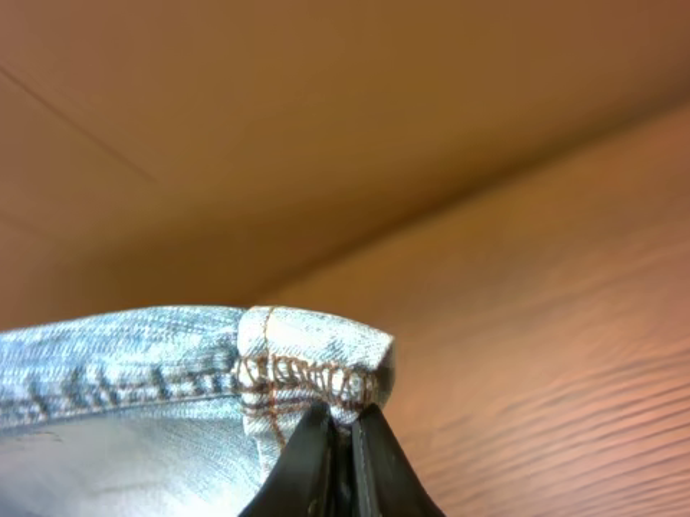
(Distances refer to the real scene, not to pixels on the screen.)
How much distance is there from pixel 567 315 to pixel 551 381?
2.71 inches

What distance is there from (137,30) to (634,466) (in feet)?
1.70

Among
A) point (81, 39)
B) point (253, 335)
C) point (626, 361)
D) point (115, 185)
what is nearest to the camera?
point (253, 335)

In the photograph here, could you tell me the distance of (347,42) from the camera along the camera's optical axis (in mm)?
388

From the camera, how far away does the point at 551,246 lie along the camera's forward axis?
50.6 cm

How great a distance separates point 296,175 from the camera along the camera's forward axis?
0.50m

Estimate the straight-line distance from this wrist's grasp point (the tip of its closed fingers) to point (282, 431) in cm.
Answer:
2.4

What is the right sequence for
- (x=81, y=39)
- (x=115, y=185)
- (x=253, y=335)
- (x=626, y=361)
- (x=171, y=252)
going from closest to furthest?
(x=253, y=335) < (x=81, y=39) < (x=626, y=361) < (x=115, y=185) < (x=171, y=252)

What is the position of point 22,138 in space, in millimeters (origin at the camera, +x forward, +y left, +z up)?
(393, 276, 103)

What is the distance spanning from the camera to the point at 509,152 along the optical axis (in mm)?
547

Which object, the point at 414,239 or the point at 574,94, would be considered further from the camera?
the point at 414,239

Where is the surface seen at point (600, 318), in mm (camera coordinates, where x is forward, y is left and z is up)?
(446, -245, -57)

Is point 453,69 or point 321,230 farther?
point 321,230

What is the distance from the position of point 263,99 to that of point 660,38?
39.3 centimetres

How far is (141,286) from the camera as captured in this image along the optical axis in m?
0.61

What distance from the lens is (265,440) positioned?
11.7 centimetres

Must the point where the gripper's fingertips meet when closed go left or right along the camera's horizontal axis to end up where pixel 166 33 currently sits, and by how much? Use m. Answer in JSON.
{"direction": "left", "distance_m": 0.134}

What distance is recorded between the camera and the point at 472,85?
0.46 meters

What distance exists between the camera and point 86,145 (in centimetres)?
41.4

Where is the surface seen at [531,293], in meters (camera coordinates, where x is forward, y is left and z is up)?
(0.491, -0.196, -0.037)

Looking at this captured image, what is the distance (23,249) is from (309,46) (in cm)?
38.5

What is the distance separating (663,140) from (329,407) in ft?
1.85

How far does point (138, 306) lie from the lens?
0.65 meters

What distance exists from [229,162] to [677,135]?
0.48 metres

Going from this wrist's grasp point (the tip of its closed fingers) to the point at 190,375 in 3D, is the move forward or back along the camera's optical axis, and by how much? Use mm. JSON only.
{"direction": "forward", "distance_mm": 23}

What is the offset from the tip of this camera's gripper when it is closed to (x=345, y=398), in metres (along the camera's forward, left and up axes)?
(-0.001, -0.001, 0.006)

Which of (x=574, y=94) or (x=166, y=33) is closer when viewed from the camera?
(x=166, y=33)
